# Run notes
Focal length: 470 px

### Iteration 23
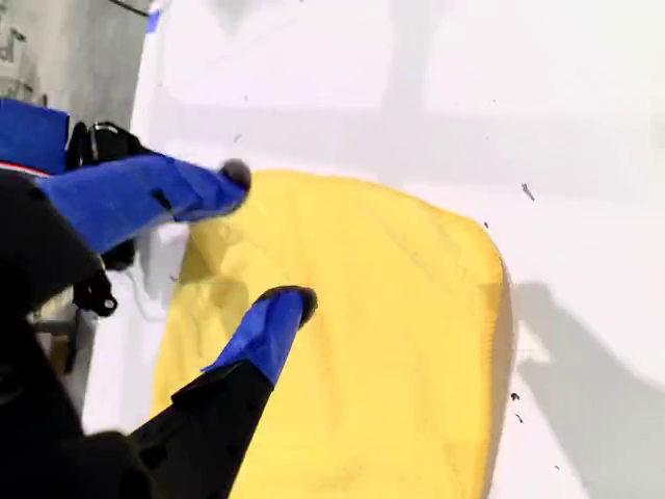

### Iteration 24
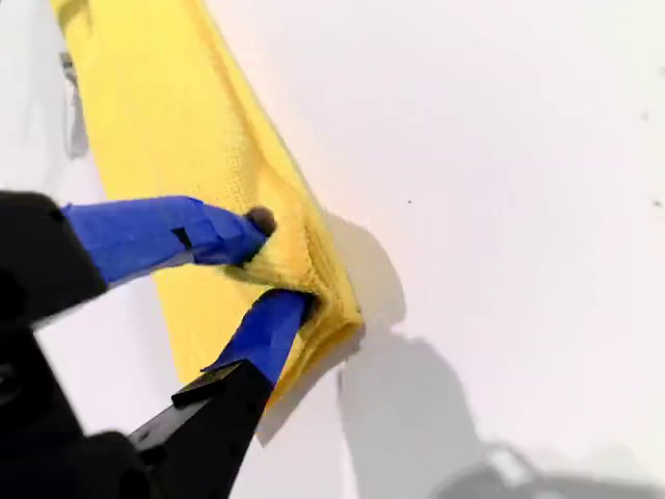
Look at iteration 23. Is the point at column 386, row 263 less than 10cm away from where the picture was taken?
no
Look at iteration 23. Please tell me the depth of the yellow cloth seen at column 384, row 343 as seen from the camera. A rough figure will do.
The distance between the lens and the yellow cloth seen at column 384, row 343 is 25cm.
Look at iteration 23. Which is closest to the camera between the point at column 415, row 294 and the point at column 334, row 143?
Measured from the camera, the closer of the point at column 415, row 294 and the point at column 334, row 143 is the point at column 415, row 294.
